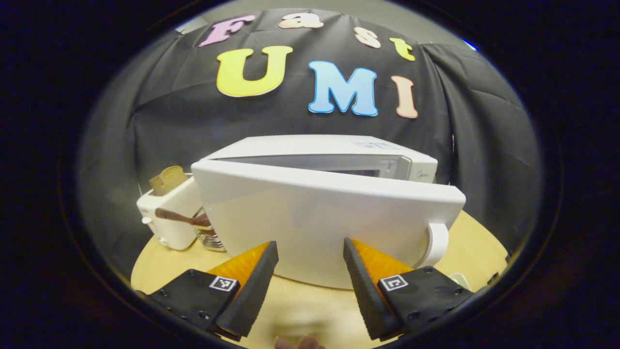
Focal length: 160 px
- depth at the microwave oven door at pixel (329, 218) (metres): 0.142
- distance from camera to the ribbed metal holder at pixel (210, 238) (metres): 0.289
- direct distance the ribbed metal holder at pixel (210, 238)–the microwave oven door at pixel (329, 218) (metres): 0.318
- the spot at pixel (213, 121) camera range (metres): 0.544
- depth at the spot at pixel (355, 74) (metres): 0.593
